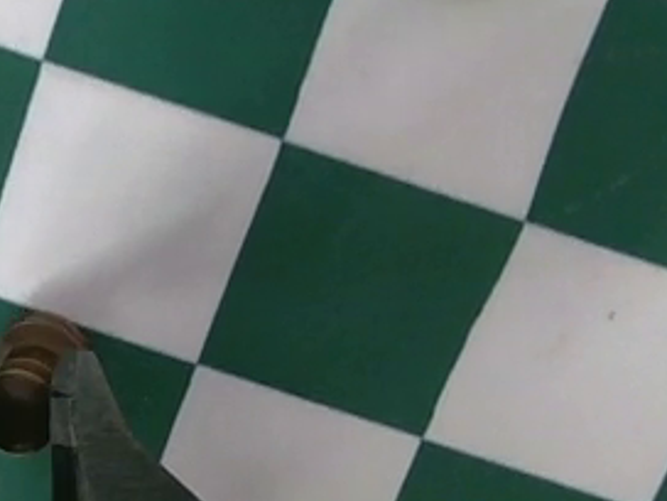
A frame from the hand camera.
1. Give me the range from the camera to the spot at (212,345).
0.164 m
2. depth from camera for the spot at (445,251)
0.166 m
3. What's the range from the camera to the spot at (6,305)?
0.157 m
